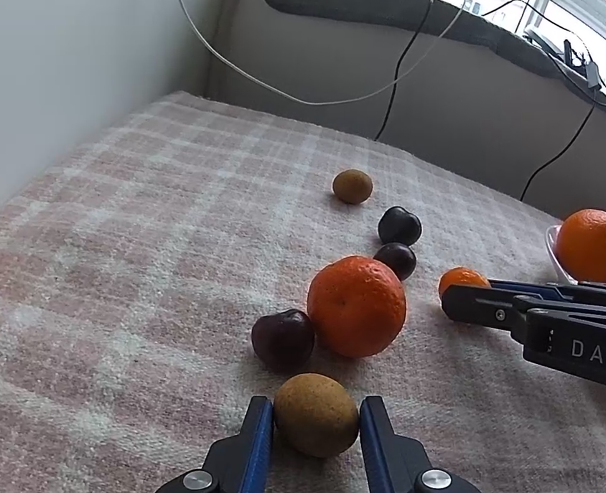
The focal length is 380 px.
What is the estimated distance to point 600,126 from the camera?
43.7 centimetres

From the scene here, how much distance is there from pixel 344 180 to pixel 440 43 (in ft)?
1.037

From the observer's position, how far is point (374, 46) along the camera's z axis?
0.448m

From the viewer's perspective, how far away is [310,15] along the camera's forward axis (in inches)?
17.39

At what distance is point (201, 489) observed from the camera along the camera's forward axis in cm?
6.7

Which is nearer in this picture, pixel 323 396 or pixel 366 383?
pixel 323 396

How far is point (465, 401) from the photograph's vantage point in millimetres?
149

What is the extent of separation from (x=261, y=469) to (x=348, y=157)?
0.960 ft

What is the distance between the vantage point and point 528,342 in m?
0.114

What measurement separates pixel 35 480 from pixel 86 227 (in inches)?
5.23

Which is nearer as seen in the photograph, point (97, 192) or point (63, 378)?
point (63, 378)

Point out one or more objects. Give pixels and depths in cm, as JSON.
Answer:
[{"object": "plum", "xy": [282, 336], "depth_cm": 13.7}, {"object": "brown fruit", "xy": [316, 414], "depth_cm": 10.4}, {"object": "large orange", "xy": [356, 307], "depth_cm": 14.0}, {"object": "plaid blanket", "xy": [107, 294], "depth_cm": 15.1}]

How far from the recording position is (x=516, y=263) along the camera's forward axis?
10.66 inches

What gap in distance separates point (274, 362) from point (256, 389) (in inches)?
0.48

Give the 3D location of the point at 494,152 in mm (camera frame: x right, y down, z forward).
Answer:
(269, -143, 489)

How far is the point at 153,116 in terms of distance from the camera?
12.55 inches

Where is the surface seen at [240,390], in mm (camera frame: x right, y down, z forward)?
(-23, 51, 130)

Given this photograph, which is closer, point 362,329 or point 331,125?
point 362,329
